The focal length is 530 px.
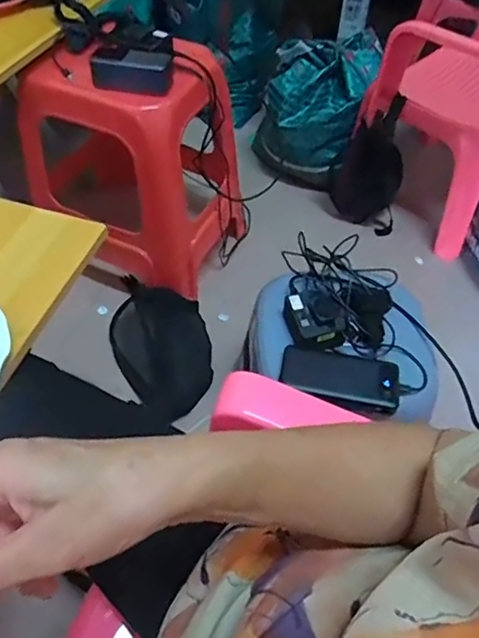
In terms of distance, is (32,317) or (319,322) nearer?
(32,317)

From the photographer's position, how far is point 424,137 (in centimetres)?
116.2

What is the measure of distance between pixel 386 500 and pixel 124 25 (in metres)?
0.912

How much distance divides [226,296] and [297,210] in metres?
0.276

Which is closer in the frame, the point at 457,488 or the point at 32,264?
the point at 457,488

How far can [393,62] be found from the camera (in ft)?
3.413

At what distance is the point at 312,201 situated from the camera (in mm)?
1304

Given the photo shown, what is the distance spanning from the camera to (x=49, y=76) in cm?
88.0

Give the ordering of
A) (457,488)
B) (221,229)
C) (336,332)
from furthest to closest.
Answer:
(221,229)
(336,332)
(457,488)

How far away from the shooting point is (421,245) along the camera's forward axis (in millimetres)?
1264

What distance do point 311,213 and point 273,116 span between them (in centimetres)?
24.7

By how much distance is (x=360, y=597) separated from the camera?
32.7cm

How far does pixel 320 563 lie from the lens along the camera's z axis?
1.180 feet

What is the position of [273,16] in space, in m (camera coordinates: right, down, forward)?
(0.091, -0.798, 1.380)

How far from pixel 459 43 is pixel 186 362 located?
748mm

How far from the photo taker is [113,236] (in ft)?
3.301

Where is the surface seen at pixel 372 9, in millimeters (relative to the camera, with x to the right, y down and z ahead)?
(460, -1068, 1808)

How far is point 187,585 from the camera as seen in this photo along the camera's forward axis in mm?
429

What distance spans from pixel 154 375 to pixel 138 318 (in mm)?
128

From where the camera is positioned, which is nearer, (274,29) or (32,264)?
(32,264)

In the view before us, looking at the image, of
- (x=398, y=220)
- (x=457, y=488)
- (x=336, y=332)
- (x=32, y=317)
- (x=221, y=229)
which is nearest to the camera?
(x=457, y=488)

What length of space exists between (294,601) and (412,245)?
107.4 cm

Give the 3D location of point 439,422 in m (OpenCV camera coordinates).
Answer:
(0.297, 0.153, 0.803)
